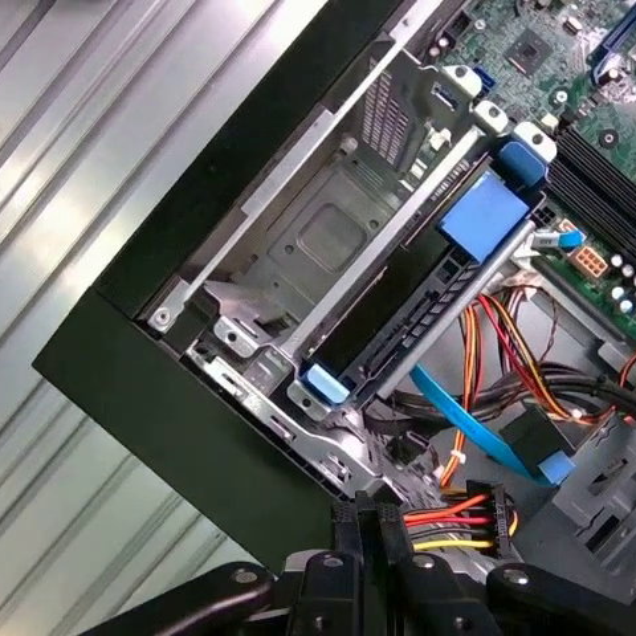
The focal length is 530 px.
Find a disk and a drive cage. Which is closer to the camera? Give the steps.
Disk: pixel (420, 318), depth ≈ 19.7 cm
Drive cage: pixel (308, 252), depth ≈ 34.0 cm
Compare the depths: 19.7 < 34.0
Closer: disk
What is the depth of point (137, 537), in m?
0.361
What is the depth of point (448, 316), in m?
0.197
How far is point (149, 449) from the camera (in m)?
0.178
